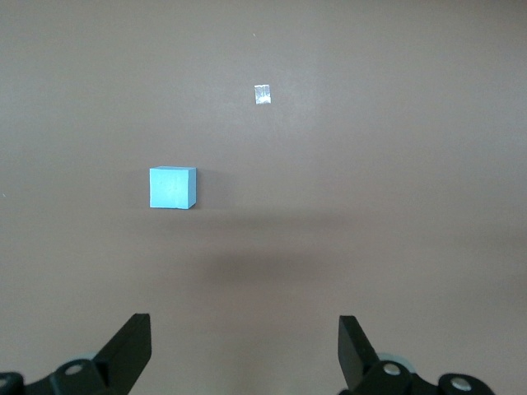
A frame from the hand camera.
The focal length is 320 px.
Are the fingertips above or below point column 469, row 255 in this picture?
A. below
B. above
A
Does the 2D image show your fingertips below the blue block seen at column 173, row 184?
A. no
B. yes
B
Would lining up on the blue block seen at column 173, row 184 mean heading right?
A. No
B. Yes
A
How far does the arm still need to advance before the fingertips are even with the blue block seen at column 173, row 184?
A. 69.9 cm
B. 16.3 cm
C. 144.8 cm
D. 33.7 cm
D
